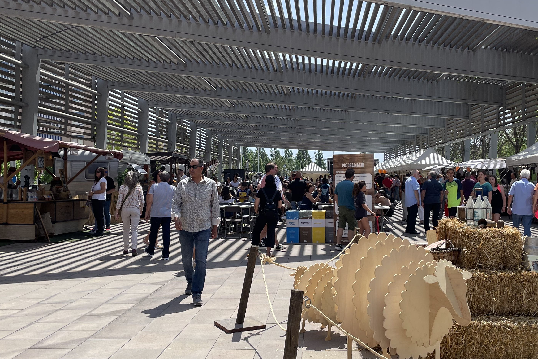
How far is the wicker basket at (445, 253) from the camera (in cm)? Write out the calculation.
Opposite edges: (427, 247), (459, 254)
Actual size ~ 30.8 cm
Size in the image = sqrt((459 - 427)**2 + (254 - 247)**2) = 33 px
Focal length ~ 500 px
Depth = focal length * actual size / size in the image = 500 * 30.8 / 33 = 466.7 cm
